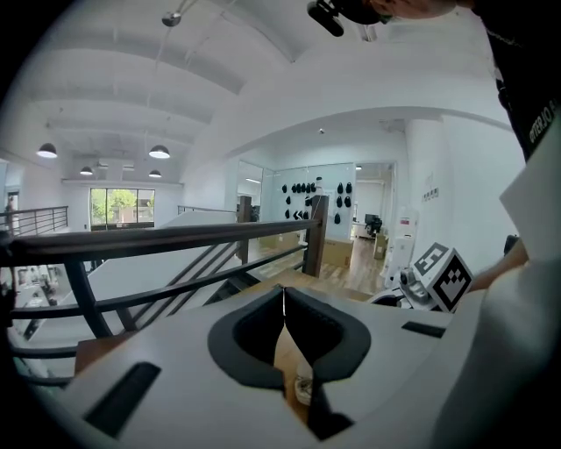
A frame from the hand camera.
(1) For this image, is the camera closer to the point at (x=204, y=121) or not, when compared with the point at (x=195, y=189)?
Solution: yes
(2) Tell me the distance from the viewpoint to the point at (x=341, y=204).
Solution: 2.97 metres
(3) How far back from the lens is the point at (x=265, y=150)?
Solution: 3.68 metres
(4) The point at (x=359, y=207) and the point at (x=404, y=234): which of them is farther from the lens?
Solution: the point at (x=359, y=207)
(5) How far off is the point at (x=387, y=242) from whoever took this picture?
Solution: 2.94 metres
(6) Give the 3D distance separating the point at (x=404, y=234) and the point at (x=359, y=207).
Solution: 4.56 metres
